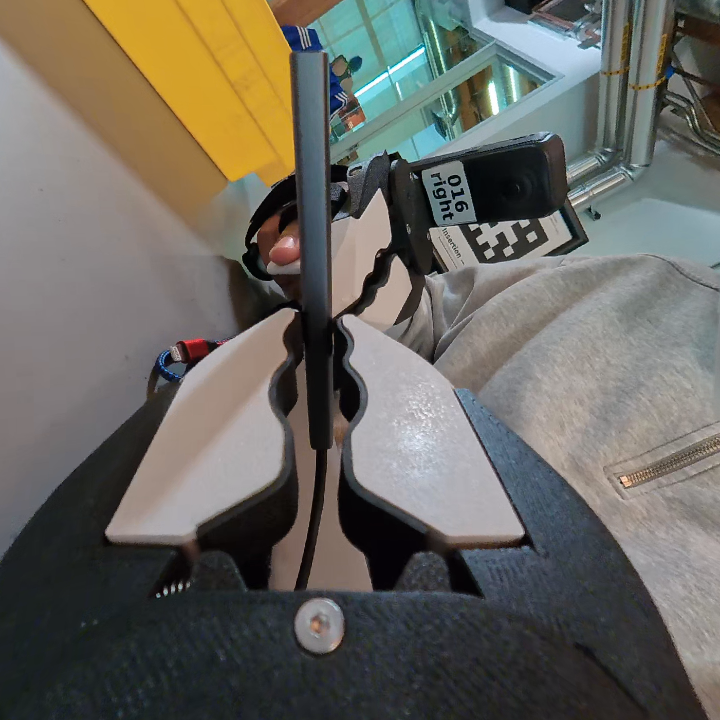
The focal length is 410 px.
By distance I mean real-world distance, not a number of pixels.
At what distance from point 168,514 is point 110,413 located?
0.077 m

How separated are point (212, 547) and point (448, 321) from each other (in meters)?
0.436

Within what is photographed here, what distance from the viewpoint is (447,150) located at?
3.045m

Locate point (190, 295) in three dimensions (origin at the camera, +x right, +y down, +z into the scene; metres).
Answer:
(-0.089, -0.034, 0.207)

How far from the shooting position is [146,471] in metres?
0.072

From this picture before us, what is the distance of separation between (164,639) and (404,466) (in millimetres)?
44

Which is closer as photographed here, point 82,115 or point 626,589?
point 626,589

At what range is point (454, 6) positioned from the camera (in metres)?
4.093

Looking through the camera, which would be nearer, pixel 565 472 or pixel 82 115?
pixel 82 115

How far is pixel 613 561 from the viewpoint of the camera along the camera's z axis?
0.065 metres

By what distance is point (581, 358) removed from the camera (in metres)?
0.344

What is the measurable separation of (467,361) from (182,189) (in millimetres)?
276

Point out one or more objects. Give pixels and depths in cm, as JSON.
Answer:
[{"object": "flat grey USB hub", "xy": [312, 197], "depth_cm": 10.6}]

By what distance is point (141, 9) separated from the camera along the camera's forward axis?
9.88 inches

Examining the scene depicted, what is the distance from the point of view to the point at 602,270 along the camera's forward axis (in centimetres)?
40.1

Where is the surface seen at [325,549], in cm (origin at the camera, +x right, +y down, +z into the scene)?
(-2.0, 9.8, 22.0)

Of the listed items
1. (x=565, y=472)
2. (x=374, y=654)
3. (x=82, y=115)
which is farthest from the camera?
(x=565, y=472)

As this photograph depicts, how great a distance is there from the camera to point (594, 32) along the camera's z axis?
9.519ft
